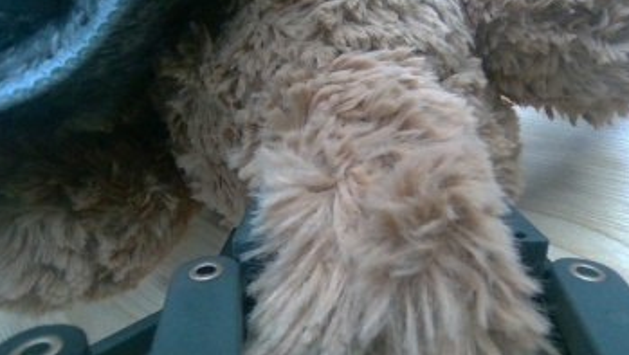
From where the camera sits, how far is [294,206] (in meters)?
0.069

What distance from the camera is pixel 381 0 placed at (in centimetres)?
8.4

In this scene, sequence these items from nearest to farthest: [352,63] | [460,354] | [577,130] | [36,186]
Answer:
[460,354] < [352,63] < [36,186] < [577,130]

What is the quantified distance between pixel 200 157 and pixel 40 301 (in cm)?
5.7

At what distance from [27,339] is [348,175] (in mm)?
54

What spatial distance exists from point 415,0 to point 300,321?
0.236 ft

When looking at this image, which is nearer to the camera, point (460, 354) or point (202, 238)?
point (460, 354)

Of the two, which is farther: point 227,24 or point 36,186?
point 36,186

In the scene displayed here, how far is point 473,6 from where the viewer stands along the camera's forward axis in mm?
103

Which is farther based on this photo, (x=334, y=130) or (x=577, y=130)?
(x=577, y=130)

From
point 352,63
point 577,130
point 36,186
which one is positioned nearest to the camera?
point 352,63

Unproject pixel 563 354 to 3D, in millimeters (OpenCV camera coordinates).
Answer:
(39, 27, 58)

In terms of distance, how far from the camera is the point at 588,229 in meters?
0.143

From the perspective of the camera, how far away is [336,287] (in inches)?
2.34

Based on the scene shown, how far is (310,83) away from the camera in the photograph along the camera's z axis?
0.078m

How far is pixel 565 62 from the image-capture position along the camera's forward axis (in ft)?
0.334

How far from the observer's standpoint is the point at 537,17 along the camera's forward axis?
3.87 inches

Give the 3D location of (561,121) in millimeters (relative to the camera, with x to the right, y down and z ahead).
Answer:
(126, -28, 191)

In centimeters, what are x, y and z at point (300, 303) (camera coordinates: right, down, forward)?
(-0.2, 1.9, 6.1)

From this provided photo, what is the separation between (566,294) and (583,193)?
118mm

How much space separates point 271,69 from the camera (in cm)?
8.4

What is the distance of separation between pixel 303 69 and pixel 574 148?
0.156 m

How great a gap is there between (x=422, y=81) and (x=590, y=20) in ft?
0.219
